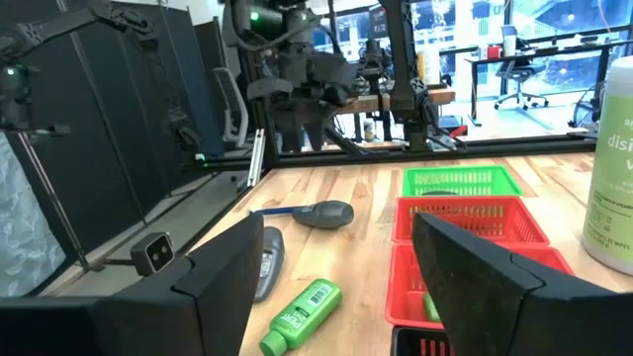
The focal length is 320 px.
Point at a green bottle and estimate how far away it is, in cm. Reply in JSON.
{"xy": [295, 322], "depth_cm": 30.6}
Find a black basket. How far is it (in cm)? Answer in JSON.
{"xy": [413, 341], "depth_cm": 24.3}
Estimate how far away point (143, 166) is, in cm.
282.9
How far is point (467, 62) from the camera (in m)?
4.250
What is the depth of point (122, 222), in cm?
257.1
